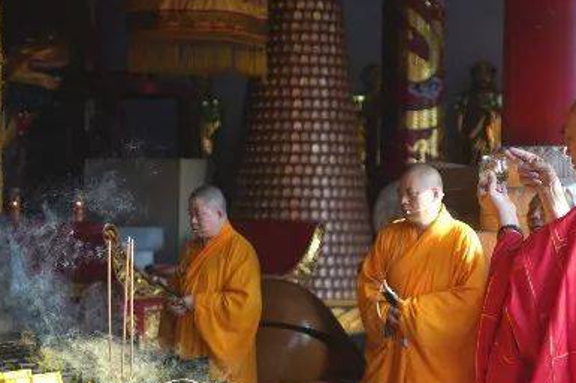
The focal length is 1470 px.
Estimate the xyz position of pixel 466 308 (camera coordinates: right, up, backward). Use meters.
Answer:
(0.70, -0.46, -5.79)

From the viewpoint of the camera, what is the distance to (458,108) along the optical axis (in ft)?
38.7

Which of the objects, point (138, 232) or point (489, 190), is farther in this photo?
point (138, 232)

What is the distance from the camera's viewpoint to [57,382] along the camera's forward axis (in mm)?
4410

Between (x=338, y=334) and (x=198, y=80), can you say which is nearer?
(x=338, y=334)

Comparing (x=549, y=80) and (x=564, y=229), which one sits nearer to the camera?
(x=564, y=229)

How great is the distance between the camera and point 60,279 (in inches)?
278

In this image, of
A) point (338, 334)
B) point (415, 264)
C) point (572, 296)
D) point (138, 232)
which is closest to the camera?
point (572, 296)

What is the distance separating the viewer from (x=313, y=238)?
7.97 m

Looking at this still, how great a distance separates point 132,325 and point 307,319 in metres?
2.75

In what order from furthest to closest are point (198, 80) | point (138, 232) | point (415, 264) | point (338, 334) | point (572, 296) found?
1. point (198, 80)
2. point (138, 232)
3. point (338, 334)
4. point (415, 264)
5. point (572, 296)

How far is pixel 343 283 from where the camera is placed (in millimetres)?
8973

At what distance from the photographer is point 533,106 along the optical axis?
19.9 feet

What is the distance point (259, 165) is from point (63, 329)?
10.7ft

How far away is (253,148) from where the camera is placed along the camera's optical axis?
9093mm

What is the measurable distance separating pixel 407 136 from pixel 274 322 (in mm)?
3639

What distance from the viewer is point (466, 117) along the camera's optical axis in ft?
38.3

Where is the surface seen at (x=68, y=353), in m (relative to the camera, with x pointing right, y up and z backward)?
(-0.73, -0.54, -4.87)

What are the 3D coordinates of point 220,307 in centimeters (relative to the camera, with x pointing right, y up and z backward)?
(-29, -50, -640)

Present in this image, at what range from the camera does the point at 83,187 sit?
10.5 m

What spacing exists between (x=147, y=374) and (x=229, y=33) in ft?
8.65

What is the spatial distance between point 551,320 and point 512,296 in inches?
5.9

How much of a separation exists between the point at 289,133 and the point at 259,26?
1.91 metres
